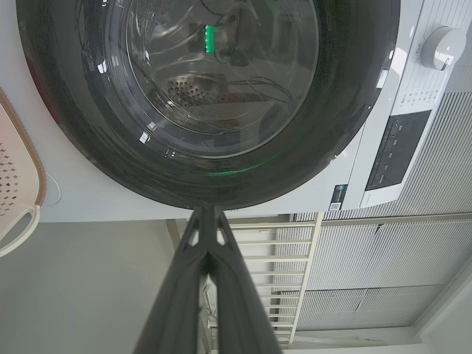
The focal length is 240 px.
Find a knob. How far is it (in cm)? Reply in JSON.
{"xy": [445, 43], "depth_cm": 32.6}
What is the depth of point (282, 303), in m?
2.311
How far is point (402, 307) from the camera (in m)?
2.202
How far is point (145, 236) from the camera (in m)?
1.303
